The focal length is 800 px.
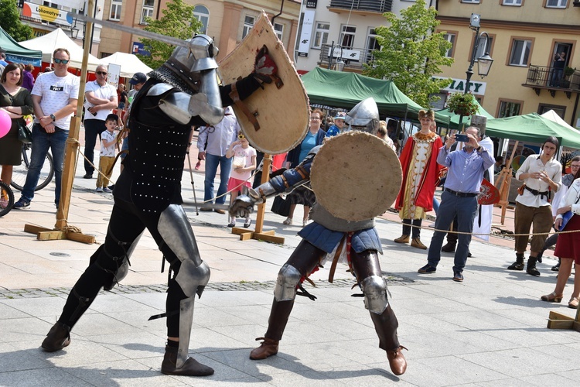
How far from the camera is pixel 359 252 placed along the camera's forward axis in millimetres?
5113

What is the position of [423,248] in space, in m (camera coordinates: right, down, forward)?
(1.89, 0.78, 11.38)

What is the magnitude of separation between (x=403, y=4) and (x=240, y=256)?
137ft

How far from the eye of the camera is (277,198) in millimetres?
7219

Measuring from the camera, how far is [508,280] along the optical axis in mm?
9766

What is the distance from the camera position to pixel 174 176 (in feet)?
14.7

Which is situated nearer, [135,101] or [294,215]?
[135,101]

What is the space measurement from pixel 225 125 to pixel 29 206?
3095mm

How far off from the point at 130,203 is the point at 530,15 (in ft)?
127

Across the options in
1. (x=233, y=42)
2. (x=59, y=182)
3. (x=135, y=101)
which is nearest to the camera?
(x=135, y=101)

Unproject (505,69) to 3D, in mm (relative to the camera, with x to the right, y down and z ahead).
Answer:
(10799, -6223, 40344)

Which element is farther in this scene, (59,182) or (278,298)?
(59,182)

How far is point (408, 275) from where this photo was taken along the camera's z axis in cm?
899

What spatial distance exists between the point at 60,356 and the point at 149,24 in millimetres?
38423

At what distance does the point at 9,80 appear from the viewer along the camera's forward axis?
29.9ft

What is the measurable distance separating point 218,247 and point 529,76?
112ft

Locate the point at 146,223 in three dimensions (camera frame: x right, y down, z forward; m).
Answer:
(-0.80, 0.17, 4.46)

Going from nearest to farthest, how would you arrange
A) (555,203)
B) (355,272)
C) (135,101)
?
(135,101) → (355,272) → (555,203)

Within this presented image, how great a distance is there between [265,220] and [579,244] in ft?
17.2

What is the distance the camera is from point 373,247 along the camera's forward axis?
16.9 ft

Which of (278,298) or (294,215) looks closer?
(278,298)

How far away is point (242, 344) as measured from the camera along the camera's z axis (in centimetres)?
531

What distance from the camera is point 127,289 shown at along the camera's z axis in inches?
250
